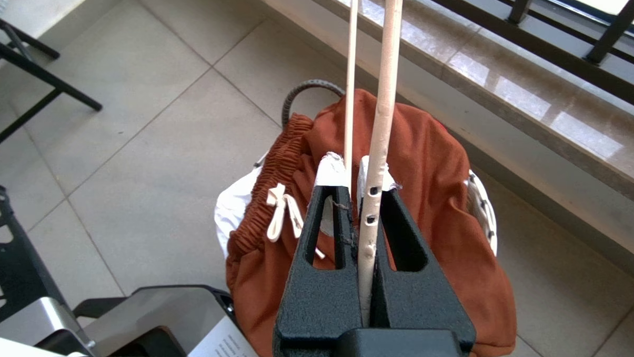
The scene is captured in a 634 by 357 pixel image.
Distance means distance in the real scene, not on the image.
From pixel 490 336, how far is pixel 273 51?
95.8 centimetres

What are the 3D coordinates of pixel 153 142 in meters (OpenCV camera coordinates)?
(-0.495, -0.109, 1.044)

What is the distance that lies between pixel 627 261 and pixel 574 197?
0.162 metres

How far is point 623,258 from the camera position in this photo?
61.1cm

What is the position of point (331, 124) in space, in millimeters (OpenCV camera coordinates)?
(19, -68, 425)

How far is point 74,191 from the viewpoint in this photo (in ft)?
3.470

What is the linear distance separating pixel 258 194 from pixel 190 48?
88.1cm

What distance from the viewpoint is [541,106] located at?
51.3cm

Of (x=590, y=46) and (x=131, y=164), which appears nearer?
(x=590, y=46)

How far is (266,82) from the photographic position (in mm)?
1016

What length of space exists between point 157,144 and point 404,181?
884mm

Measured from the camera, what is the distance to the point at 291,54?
102.9cm

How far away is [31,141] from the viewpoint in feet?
3.906

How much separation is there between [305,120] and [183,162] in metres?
0.630

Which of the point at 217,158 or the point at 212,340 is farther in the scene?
the point at 217,158

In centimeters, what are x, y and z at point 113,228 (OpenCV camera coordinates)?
(-57.5, 14.0, 97.1)

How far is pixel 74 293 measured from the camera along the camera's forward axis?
0.926 metres

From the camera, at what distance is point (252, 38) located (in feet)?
3.583

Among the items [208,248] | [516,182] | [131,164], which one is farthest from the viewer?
[131,164]

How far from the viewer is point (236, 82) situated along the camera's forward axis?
104.6cm

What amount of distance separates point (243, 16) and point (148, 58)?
36.6cm

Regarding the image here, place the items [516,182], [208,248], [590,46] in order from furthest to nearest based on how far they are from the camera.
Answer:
[208,248], [516,182], [590,46]

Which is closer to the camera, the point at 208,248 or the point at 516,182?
the point at 516,182
